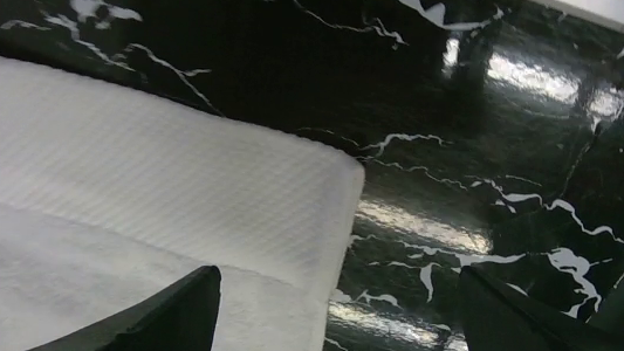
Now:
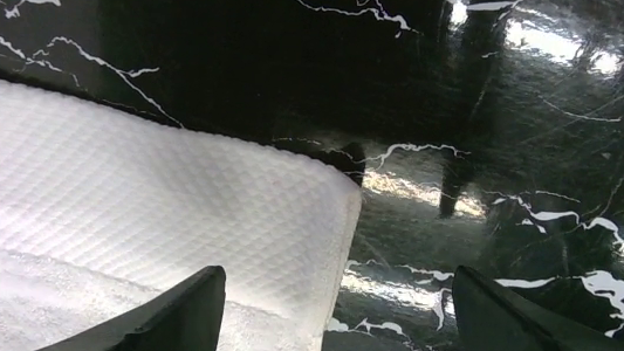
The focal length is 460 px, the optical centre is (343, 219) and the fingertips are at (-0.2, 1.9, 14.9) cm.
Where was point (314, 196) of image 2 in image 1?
[326, 175]
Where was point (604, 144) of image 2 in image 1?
[558, 137]
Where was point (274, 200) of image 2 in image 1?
[294, 178]
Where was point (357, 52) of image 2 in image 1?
[363, 59]
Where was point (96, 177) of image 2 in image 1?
[151, 157]
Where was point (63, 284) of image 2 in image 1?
[111, 252]
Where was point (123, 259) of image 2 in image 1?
[164, 229]
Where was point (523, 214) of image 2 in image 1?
[496, 196]
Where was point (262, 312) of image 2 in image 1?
[277, 281]
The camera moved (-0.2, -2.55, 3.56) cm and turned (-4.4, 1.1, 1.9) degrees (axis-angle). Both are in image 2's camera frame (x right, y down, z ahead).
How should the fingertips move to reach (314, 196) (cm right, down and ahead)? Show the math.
Match in image 1: (326, 175)
Lens distortion: small
With the camera's turn undone = (326, 175) rotated by (4.4, -1.1, -1.9) degrees = (315, 140)
Parallax in y = 140 − 196 = -56 px
Pixels from centre = 140 − 219 = -79 px
Depth = (focal length × move down − pixels from centre × move ahead) ÷ parallax = (460 × (-2.55) − (-79) × 3.56) ÷ (-56) = (-1173 − (-281.24)) ÷ (-56) = -891.76 ÷ (-56) = 15.9 cm
Right of the camera = (x − centre x) × depth ÷ focal length = (314 − 343) × 15.9 ÷ 460 = -1.0 cm
Down from the camera = (y − centre y) × depth ÷ focal length = (196 − 219) × 15.9 ÷ 460 = -0.8 cm
From the fingertips = (right, down, depth) − fingertips = (-1.0, -0.8, 15.9) − (-0.2, 1.9, 14.9) = (-0.8, -2.7, 1.0) cm
If I closed now, would that point be between the fingertips? no
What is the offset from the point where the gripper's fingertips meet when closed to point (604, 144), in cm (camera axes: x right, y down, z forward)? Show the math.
Match in image 1: (558, 137)
Lens distortion: small
With the camera's turn undone = (558, 137) rotated by (4.4, -1.1, -1.9) degrees = (548, 94)
Parallax in x = 548 − 604 = -56 px
Pixels from centre = 548 − 343 = 205 px
Depth = (focal length × move right − pixels from centre × move ahead) ÷ parallax = (460 × (-0.2) − 205 × 3.56) ÷ (-56) = (-92 − 729.8) ÷ (-56) = -821.8 ÷ (-56) = 14.7 cm
Right of the camera ≈ 8.5 cm
Down from the camera ≈ -2.4 cm
From the fingertips = (right, down, depth) − fingertips = (8.5, -2.4, 14.7) − (-0.2, 1.9, 14.9) = (8.7, -4.3, -0.2) cm
If I closed now, would that point be between the fingertips? no
